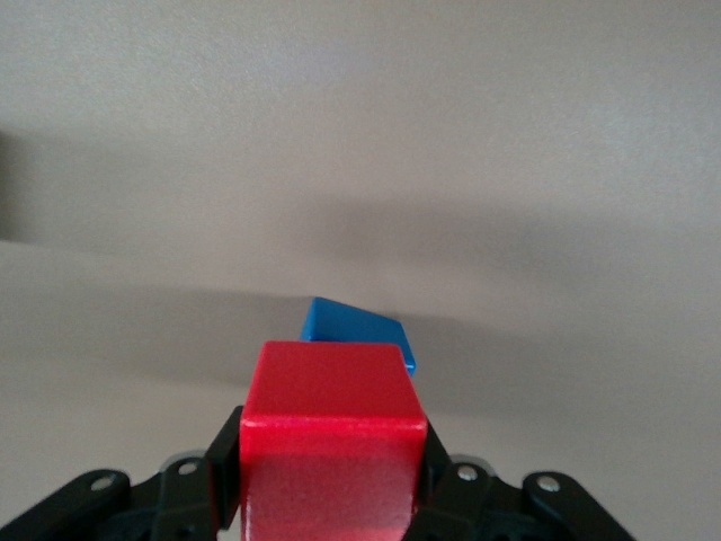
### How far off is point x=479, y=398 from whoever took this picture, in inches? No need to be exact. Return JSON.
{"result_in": 10}

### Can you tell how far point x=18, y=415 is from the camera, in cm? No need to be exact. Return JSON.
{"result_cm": 24}

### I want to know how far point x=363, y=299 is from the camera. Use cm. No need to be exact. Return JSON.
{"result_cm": 23}

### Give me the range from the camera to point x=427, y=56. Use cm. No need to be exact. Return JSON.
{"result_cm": 20}

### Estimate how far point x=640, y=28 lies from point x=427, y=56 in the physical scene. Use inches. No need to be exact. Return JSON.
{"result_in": 4}

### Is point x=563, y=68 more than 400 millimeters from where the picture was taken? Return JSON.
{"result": false}

